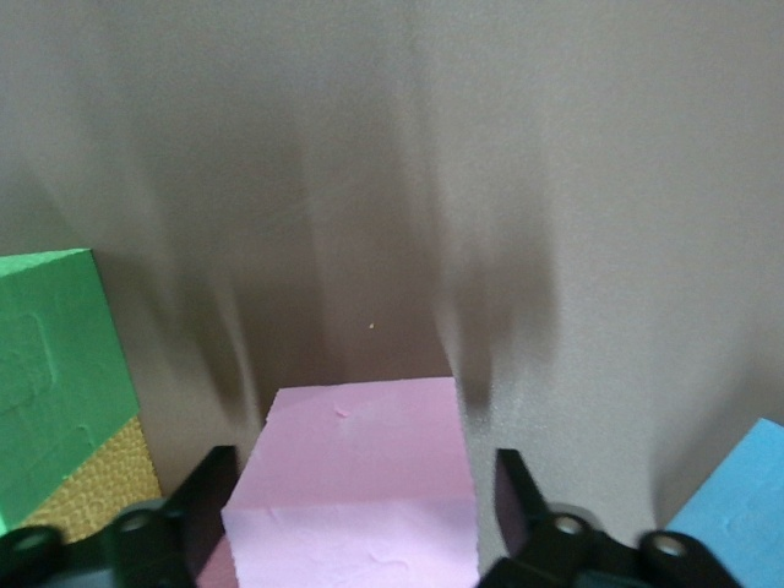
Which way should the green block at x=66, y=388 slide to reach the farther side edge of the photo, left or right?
Right

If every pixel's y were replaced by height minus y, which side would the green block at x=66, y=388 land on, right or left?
Left

